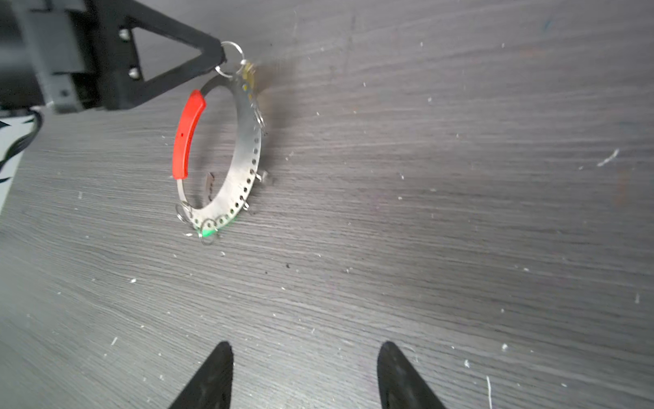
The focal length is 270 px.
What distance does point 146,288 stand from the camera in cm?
26.4

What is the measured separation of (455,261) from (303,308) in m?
0.108

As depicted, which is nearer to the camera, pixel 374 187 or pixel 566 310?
pixel 566 310

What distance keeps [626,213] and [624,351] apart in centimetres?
6.3

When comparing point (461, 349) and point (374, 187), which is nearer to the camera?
point (461, 349)

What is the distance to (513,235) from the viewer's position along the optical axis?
0.167 meters

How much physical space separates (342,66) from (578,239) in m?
0.197

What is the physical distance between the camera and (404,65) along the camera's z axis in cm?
21.9

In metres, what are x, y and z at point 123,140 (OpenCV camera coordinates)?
(-0.272, -0.079, 0.342)

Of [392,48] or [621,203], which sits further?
[392,48]

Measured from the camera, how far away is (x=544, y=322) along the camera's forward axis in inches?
6.06

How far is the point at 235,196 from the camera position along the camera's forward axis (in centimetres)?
24.0

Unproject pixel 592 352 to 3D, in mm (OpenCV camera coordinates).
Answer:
(129, 67, 145)

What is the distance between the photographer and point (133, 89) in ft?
0.568

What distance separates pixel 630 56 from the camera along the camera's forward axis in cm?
16.9

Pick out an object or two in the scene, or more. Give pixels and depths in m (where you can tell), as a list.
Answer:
- small split ring [231,58]
- red sleeve [187,133]: 0.249 m
- keyring [248,150]

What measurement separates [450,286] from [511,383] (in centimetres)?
5.1

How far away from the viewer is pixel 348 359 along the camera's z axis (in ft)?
0.599
